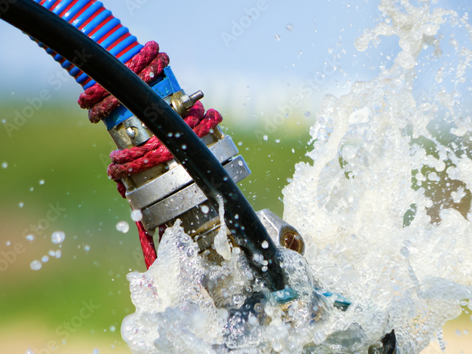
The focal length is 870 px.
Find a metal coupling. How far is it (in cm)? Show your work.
Position in the image: (181, 189)
Edges: (110, 128), (303, 252)
Size in pixels = sqrt((303 - 110)^2 + (252 - 128)^2) = 229 px
Real size ≈ 18.6 cm
Distance = focal length * real size / size in pixels = 870 * 18.6 / 229 = 70.7 cm
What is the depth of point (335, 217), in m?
0.991
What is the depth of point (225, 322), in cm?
67.8
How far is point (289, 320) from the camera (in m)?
0.670
